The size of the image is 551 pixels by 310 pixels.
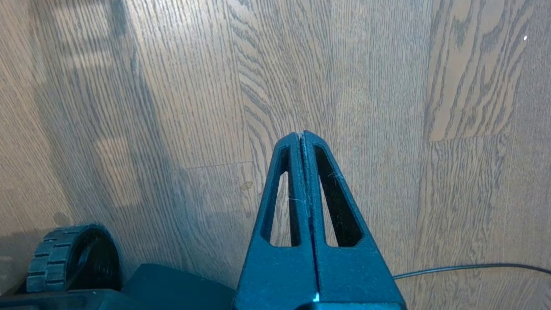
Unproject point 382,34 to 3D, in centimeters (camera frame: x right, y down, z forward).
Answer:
(13.5, -15.2, 41.8)

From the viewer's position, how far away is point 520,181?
1.654ft

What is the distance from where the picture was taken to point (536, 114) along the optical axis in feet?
1.518

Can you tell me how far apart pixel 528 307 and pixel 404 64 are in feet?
1.773

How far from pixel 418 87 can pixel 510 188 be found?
0.234 metres

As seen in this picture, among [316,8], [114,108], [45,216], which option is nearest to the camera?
[316,8]

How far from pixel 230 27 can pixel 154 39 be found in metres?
0.099

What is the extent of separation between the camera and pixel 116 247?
0.558m

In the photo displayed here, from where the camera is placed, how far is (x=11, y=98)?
0.455 meters

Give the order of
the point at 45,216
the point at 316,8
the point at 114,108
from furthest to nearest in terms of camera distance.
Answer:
the point at 45,216
the point at 114,108
the point at 316,8

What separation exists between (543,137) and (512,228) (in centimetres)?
15.8

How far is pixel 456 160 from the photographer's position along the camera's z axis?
1.593ft

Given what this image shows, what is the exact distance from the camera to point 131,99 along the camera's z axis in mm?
455

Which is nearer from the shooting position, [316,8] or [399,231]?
[316,8]

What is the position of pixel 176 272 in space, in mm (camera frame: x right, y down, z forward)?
(-164, 193, 537)

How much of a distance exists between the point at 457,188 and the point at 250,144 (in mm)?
325

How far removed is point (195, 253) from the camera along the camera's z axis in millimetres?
563

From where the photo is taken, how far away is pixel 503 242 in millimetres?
549

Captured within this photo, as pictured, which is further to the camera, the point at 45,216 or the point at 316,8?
the point at 45,216

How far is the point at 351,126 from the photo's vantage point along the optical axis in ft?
1.532

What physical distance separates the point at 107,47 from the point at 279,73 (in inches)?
8.92

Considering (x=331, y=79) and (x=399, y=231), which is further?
(x=399, y=231)

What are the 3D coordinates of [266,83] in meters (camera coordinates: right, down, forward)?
(-0.013, -0.096, 0.445)
